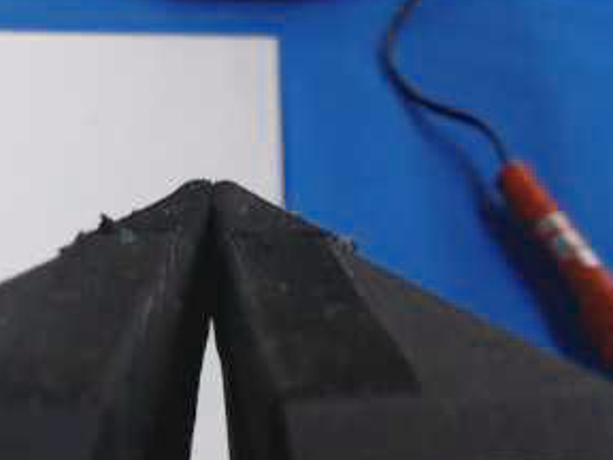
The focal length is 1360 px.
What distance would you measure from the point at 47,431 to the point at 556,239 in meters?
0.42

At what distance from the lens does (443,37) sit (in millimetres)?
617

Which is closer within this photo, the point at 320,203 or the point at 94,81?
the point at 320,203

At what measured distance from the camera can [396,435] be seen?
74 mm

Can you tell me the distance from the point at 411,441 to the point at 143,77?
51.2 centimetres

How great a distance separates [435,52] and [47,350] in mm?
531

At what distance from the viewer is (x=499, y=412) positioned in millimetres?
76

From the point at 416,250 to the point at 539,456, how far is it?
42.5 centimetres

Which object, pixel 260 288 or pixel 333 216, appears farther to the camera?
pixel 333 216

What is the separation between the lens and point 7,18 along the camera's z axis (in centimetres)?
61.3

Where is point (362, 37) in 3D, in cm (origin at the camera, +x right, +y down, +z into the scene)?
(2.6, -8.7, 61.5)

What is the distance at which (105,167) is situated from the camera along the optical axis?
523mm

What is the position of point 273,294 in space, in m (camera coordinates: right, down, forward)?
(-0.003, 0.005, 0.107)

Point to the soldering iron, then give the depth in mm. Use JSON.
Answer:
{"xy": [580, 273], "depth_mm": 463}

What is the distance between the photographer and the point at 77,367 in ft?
0.28

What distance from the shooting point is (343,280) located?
11.2cm

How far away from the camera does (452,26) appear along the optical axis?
0.62 metres

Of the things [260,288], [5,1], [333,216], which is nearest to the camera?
[260,288]
